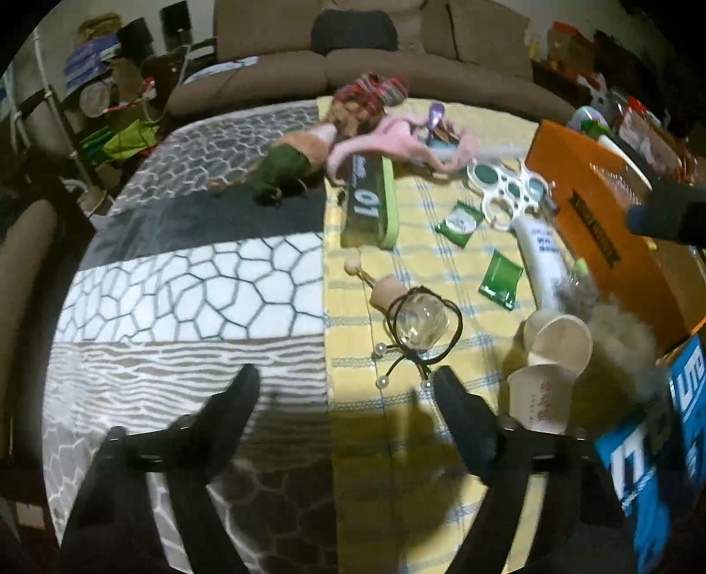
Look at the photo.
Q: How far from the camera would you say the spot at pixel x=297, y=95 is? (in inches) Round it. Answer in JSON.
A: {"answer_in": 30}
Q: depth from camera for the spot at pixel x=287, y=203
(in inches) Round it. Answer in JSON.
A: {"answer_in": 10}
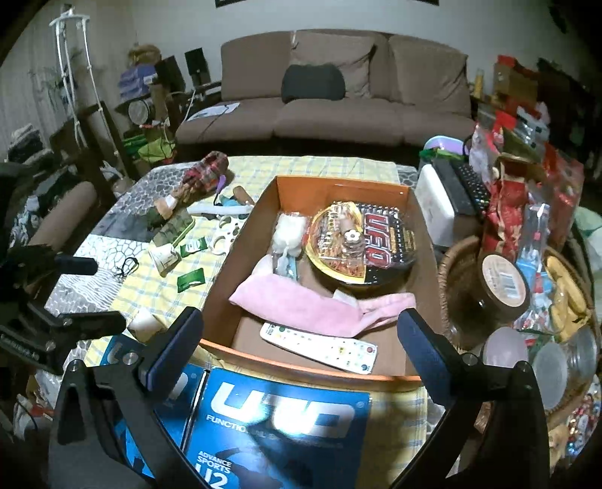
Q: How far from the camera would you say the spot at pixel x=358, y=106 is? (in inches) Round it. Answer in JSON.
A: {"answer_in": 42}
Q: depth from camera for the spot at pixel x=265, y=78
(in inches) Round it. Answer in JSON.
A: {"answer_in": 51}
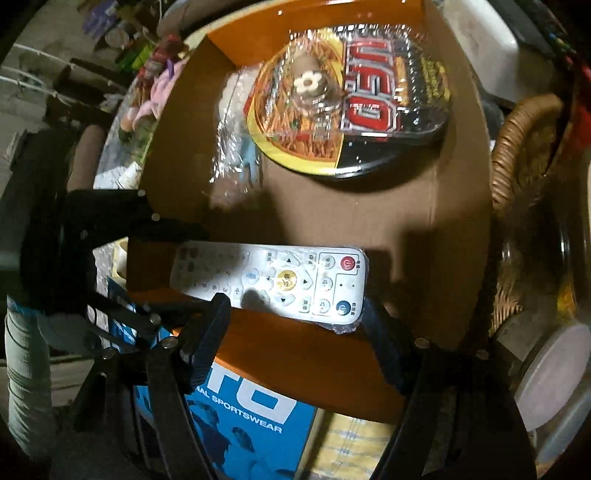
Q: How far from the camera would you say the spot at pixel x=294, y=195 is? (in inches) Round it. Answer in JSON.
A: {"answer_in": 8}
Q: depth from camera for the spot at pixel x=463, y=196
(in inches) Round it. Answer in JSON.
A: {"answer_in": 4}
